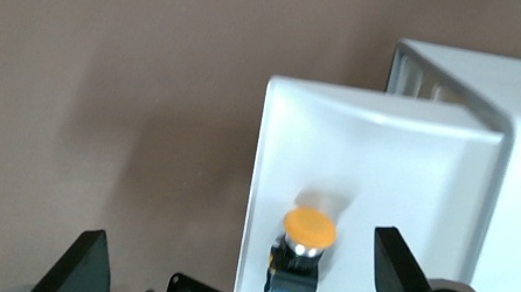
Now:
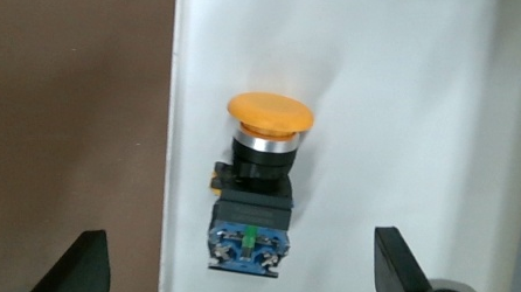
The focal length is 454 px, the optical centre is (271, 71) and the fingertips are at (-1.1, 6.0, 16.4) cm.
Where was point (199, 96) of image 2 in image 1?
[265, 206]
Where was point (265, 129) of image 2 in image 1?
[304, 240]
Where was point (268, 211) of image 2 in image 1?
[303, 286]
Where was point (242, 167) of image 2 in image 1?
[289, 262]
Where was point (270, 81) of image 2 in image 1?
[309, 204]
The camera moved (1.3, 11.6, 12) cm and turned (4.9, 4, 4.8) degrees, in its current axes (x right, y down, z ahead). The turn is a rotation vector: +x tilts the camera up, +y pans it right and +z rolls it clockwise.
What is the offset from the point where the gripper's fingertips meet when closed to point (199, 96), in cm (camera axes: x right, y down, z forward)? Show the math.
Same point in image 1: (265, 206)
Lens distortion: small
Corrected for the turn = (265, 206) rotated by (-4.9, -4, -4.8) degrees = (246, 251)
Shift in y = 251 - 96 = 155 px
Pixels from centre = 251 - 71 = 180 px
Depth = (focal length × move down - pixels from centre × move ahead) / shift = (454 × 11.6 - 180 × 12) / 155 = (5266.4 - 2160) / 155 = 3106.4 / 155 = 20.0 cm
Right of the camera = (x - centre x) × depth / focal length = (199 - 271) × 20.0 / 454 = -3.2 cm
Down from the camera = (y - centre y) × depth / focal length = (96 - 71) × 20.0 / 454 = 1.1 cm
From the fingertips = (right, down, depth) - fingertips = (-3.2, 1.1, 20.0) - (-1.1, 6.0, 16.4) = (-2.1, -4.9, 3.6) cm
Between the fingers? no
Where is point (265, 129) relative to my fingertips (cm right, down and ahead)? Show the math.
Same point in image 1: (304, 240)
Lens distortion: small
Corrected for the turn = (304, 240) rotated by (-4.9, -4, -4.8) degrees = (289, 283)
Shift in y = 283 - 129 = 154 px
Pixels from centre = 283 - 71 = 212 px
Depth = (focal length × move down - pixels from centre × move ahead) / shift = (454 × 11.6 - 212 × 12) / 154 = (5266.4 - 2544) / 154 = 2722.4 / 154 = 17.7 cm
Right of the camera = (x - centre x) × depth / focal length = (265 - 271) × 17.7 / 454 = -0.2 cm
Down from the camera = (y - centre y) × depth / focal length = (129 - 71) × 17.7 / 454 = 2.3 cm
From the fingertips = (right, down, depth) - fingertips = (-0.2, 2.3, 17.7) - (-1.1, 6.0, 16.4) = (0.9, -3.7, 1.3) cm
Between the fingers? no
